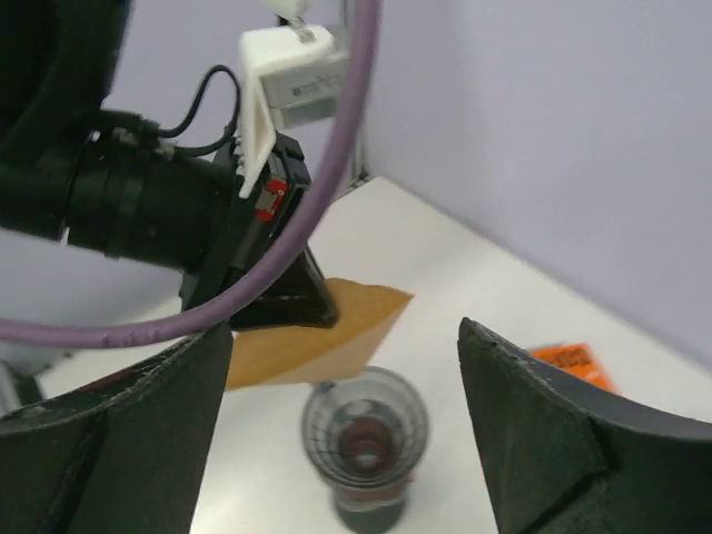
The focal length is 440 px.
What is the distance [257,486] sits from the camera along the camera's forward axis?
520mm

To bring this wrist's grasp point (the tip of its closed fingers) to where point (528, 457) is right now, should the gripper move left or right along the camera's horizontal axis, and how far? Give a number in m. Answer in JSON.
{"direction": "right", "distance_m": 0.041}

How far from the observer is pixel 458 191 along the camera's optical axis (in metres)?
0.792

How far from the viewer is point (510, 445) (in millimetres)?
104

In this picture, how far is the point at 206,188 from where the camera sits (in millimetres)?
194

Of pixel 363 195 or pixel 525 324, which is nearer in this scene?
pixel 525 324

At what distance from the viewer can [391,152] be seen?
88.3 centimetres

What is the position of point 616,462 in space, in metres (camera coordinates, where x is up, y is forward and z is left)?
(-0.028, 0.063, -0.038)

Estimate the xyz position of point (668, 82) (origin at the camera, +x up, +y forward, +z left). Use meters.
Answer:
(0.204, 0.468, -0.339)

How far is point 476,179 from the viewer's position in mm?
745

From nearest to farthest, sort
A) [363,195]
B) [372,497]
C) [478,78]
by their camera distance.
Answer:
[372,497] → [478,78] → [363,195]

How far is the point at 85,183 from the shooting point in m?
0.173

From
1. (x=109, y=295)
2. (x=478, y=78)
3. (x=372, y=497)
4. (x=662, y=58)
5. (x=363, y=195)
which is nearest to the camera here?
(x=372, y=497)

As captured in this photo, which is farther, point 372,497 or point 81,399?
point 372,497

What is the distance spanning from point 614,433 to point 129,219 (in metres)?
0.185

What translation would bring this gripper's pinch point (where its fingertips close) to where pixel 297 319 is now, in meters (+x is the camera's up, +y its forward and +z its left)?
(-0.010, 0.118, 0.032)

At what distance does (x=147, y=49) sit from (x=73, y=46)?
20.62 inches

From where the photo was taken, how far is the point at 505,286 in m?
0.715

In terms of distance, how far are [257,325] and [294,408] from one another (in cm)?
37.1

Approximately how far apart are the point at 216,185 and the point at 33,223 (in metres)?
0.073

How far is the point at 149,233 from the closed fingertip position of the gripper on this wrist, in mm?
101

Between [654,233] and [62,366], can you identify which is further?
[62,366]

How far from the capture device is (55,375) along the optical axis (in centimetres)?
63.6

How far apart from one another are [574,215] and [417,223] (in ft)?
0.925

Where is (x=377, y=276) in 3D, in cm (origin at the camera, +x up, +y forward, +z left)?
(-1.0, 74.3, -3.7)

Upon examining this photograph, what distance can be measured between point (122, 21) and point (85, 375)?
24.73 inches

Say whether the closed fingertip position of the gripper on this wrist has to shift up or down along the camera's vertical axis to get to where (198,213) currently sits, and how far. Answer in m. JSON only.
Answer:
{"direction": "up", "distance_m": 0.046}
